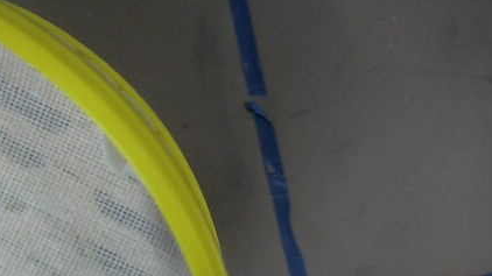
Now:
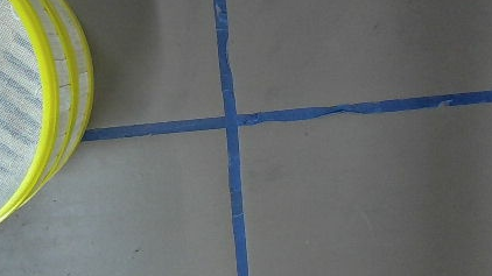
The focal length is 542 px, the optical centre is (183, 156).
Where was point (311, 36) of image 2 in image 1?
[409, 189]
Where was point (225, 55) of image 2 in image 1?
[289, 231]
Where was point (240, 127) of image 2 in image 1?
out of view
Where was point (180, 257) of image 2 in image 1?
out of view
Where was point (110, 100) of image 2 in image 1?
out of view
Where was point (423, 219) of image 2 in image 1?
out of view
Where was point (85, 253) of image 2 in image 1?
out of view
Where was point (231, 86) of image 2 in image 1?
[303, 273]
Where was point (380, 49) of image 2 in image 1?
out of view
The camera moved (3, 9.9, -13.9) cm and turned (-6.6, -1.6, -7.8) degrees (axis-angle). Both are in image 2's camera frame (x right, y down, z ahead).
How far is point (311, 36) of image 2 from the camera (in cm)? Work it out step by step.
Match in image 1: (409, 189)
Lens distortion: small
With the camera's turn undone = (409, 189) rotated by (6.6, 1.6, 7.8) degrees = (424, 158)
Shift in y = 158 - 36 = 122 px
Pixels from centre = 158 - 156 = 2 px
Depth = (focal length * move down - pixels from centre * move ahead) / shift = (542 * 9.9 - 2 * (-13.9)) / 122 = (5365.8 - (-27.8)) / 122 = 5393.6 / 122 = 44.2 cm
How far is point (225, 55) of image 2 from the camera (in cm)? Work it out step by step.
Match in image 1: (289, 231)
Lens distortion: small
With the camera's turn undone = (289, 231) rotated by (6.6, 1.6, 7.8) degrees = (297, 183)
Shift in y = 183 - 55 = 128 px
Pixels from centre = 183 - 156 = 27 px
Depth = (focal length * move down - pixels from centre * move ahead) / shift = (542 * 9.9 - 27 * (-13.9)) / 128 = (5365.8 - (-375.3)) / 128 = 5741.1 / 128 = 44.9 cm
